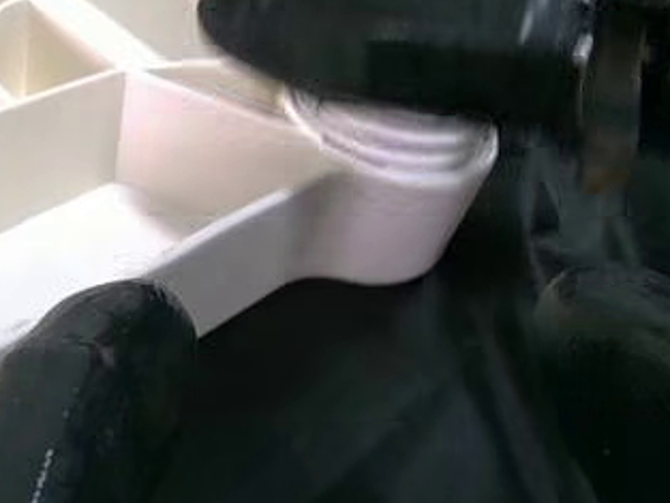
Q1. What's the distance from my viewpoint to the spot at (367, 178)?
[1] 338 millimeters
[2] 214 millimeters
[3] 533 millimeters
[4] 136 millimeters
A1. [2] 214 millimeters

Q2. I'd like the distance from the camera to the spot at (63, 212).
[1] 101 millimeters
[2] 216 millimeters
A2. [2] 216 millimeters

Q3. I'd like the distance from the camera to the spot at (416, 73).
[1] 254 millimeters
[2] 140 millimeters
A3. [2] 140 millimeters

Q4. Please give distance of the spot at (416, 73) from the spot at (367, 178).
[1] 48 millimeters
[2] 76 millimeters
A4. [2] 76 millimeters

